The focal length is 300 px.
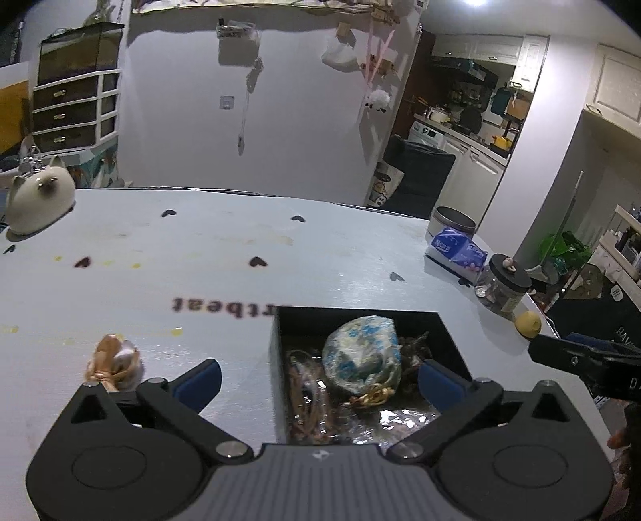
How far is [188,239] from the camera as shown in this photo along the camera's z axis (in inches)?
18.20

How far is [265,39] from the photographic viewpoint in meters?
0.798

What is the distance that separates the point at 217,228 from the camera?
506 mm

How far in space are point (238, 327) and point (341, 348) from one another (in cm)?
13.9

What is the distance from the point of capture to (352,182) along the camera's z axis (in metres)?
1.274

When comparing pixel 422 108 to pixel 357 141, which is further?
pixel 422 108

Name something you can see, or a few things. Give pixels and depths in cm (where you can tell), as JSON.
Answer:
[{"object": "black box", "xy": [275, 352]}, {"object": "blue floral pouch", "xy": [362, 356], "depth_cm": 26.8}, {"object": "small tan pouch", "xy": [114, 361], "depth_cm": 24.1}]

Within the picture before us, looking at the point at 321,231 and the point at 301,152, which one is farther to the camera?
the point at 301,152

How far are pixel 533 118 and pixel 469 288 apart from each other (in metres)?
1.744

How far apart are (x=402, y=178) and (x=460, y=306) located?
1020mm

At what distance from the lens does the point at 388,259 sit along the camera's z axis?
1.798 feet

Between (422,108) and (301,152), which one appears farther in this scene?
(422,108)

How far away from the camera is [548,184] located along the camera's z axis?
1.297m

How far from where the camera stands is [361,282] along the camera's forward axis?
479 millimetres

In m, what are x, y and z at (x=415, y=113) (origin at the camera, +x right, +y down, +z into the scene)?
(1.075, -2.002, 2.790)

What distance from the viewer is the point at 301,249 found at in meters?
0.508

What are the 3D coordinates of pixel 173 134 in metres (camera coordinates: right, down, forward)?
(-0.598, -0.645, 0.993)

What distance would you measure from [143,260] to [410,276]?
453mm
